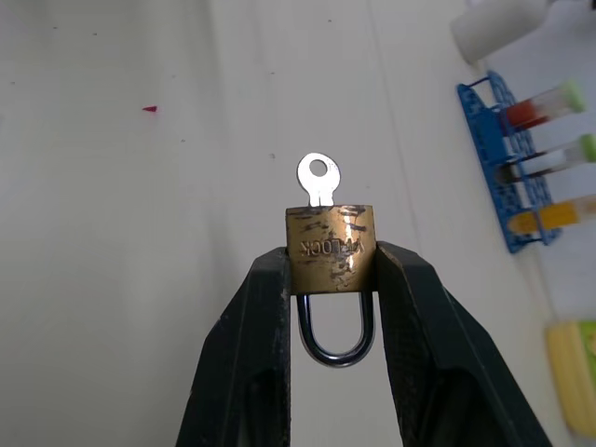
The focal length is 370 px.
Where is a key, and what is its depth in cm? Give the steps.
Pixel: (318, 182)
Edges: (298, 179), (340, 179)
Apparent size = 340 − 298 = 42 px
Actual size ≈ 1.2 cm
Distance from the camera = focal length × actual size / apparent size = 370 × 1.2 / 42 = 10.6 cm
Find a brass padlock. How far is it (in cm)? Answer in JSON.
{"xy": [330, 246], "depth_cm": 9.4}
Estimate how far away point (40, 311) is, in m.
0.117
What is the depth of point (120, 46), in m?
0.164
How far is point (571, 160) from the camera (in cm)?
51.8
